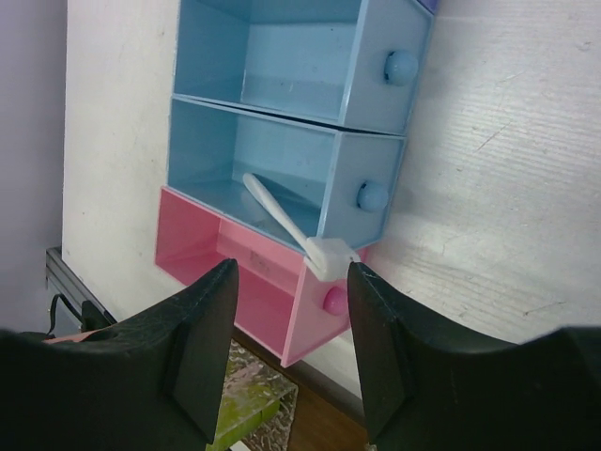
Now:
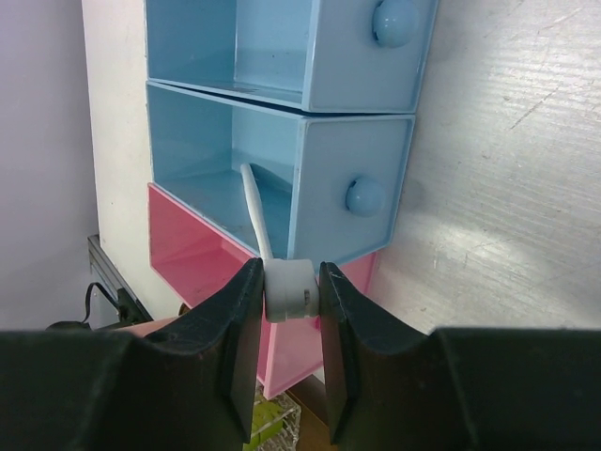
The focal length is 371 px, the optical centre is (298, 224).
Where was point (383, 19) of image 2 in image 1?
[393, 65]
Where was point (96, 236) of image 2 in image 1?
[56, 248]
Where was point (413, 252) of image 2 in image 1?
[401, 245]
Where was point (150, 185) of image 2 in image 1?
[163, 188]
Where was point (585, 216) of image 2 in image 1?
[529, 212]
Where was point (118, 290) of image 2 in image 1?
[83, 303]
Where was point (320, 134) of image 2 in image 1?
[348, 144]
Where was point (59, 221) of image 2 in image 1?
[17, 231]
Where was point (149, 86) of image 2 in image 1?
[175, 101]
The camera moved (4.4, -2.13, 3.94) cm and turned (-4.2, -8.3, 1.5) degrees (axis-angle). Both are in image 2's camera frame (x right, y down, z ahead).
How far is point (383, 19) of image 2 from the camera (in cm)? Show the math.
Same point in image 1: (393, 65)
Lens distortion: small
Corrected for the turn = (393, 65) rotated by (4.2, 8.3, -1.5) degrees = (453, 19)
Shift in x = 453 - 383 = 70 px
Pixels from centre = 453 - 298 = 155 px
Depth = (focal length × move right - pixels from centre × move ahead) / shift = (371 × 4.4 - 155 × 3.94) / 70 = (1632.4 - 610.7) / 70 = 1021.7 / 70 = 14.6 cm
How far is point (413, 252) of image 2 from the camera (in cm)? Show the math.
Same point in image 1: (401, 245)
Lens distortion: small
Corrected for the turn = (401, 245) rotated by (4.2, 8.3, -1.5) degrees = (462, 215)
Shift in x = 462 - 413 = 49 px
Pixels from centre = 462 - 298 = 164 px
Depth = (focal length × move right - pixels from centre × move ahead) / shift = (371 × 4.4 - 164 × 3.94) / 49 = (1632.4 - 646.16) / 49 = 986.24 / 49 = 20.1 cm
